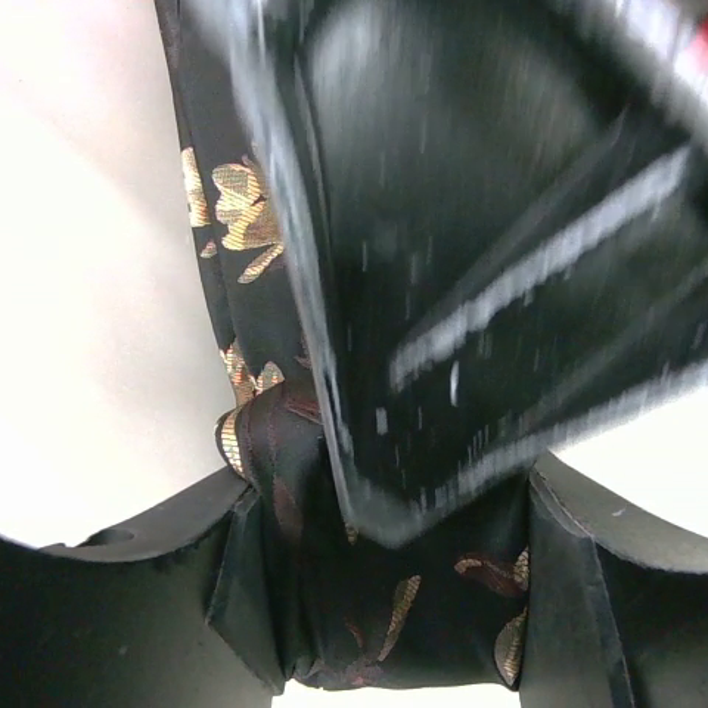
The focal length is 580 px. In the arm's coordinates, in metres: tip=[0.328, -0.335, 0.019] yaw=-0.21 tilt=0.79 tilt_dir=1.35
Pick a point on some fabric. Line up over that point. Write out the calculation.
Fabric: pixel (429, 612)
Spot straight below the gripper: (400, 429)
Error right in the picture ≈ 0.005 m
Error up in the picture ≈ -0.024 m
Picture right, in the arm's axes = (cos(yaw), sin(yaw)) = (cos(-0.21), sin(-0.21)) = (0.978, -0.208)
Picture up, in the arm's axes = (-sin(yaw), cos(yaw)) = (0.208, 0.978)
Move = error right * picture right + error up * picture up = 0.005 * (0.978, -0.208) + (-0.024) * (0.208, 0.978) = (0.000, -0.025) m
New position = tip + move = (0.328, -0.335) + (0.000, -0.025) = (0.328, -0.360) m
Distance to move = sqrt(0.000^2 + (-0.025)^2) = 0.025 m
Already lined up (within 0.02 m)? 0.025 >= 0.02, so no
